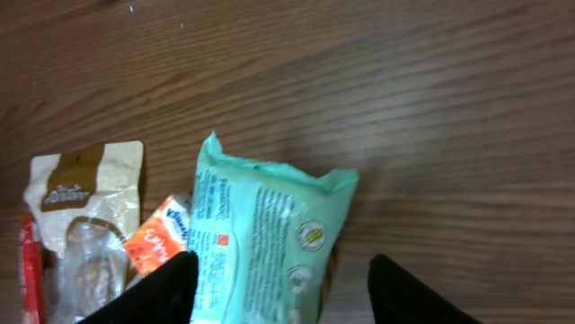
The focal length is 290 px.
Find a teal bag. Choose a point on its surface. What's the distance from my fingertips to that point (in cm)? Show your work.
Where the fingertips would meet: pixel (284, 268), depth ≈ 9.5 cm
Teal bag: pixel (270, 211), depth ≈ 12.3 cm
Ahead = object depth − fingertip depth = 12.3 − 9.5 = 2.8 cm
Right of the fingertips ≈ -0.6 cm
Down from the fingertips ≈ -1.4 cm
Total distance = √(ahead² + right² + down²) = √(2.8² + (-0.6)² + (-1.4)²) = 3.2 cm
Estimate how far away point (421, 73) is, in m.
0.210
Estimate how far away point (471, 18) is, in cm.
20.1
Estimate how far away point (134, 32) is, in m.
0.287
